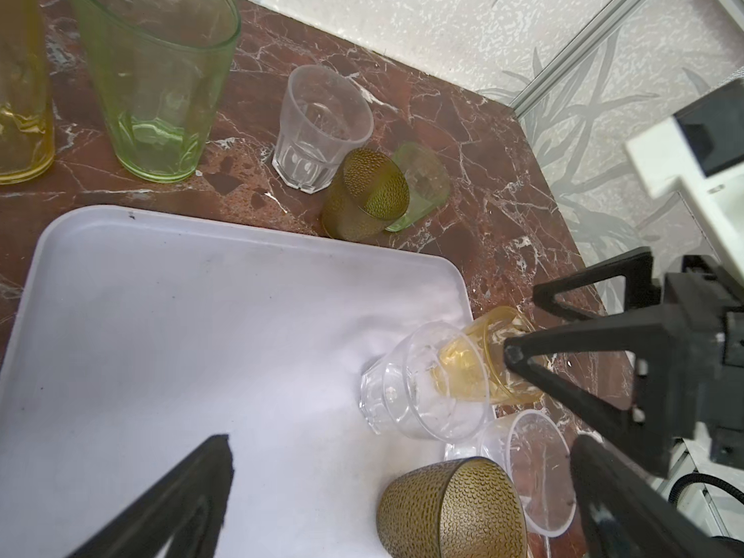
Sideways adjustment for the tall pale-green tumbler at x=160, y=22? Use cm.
16.5 cm to the left
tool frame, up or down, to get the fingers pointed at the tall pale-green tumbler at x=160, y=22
up
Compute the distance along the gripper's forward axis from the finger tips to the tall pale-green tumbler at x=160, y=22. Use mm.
212 mm
